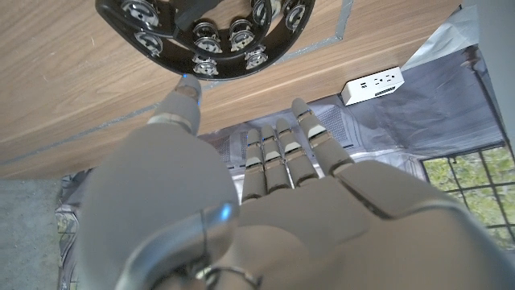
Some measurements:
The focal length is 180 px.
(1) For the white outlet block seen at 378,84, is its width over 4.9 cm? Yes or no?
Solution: Yes.
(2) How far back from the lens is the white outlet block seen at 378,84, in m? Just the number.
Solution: 0.508
